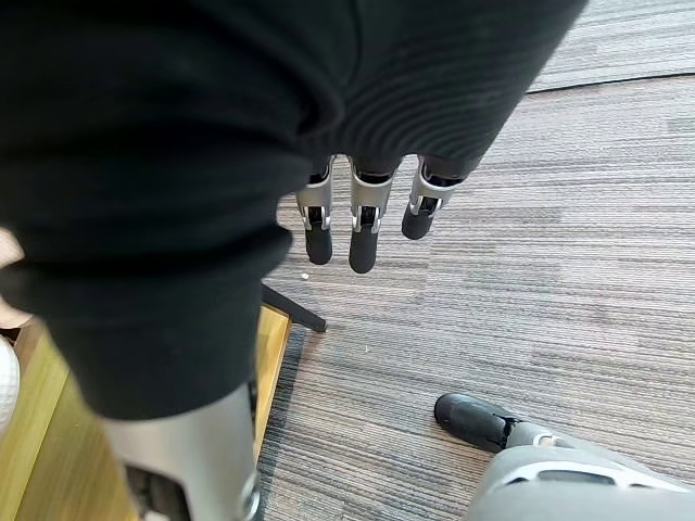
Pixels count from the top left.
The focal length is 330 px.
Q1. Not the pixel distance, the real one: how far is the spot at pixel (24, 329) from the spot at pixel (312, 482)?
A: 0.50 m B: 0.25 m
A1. A

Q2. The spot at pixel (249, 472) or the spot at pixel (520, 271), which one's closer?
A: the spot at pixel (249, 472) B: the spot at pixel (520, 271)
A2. A

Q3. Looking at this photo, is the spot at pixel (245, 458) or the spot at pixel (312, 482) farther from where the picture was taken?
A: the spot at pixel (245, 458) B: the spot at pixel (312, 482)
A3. B

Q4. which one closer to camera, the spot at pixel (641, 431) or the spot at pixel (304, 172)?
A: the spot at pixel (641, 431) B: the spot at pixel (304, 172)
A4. B

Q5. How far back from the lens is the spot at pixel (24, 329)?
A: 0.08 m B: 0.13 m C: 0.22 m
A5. C

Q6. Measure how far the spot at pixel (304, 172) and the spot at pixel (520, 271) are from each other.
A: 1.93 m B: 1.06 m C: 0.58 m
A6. C

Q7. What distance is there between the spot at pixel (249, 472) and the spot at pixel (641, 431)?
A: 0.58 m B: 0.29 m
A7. A

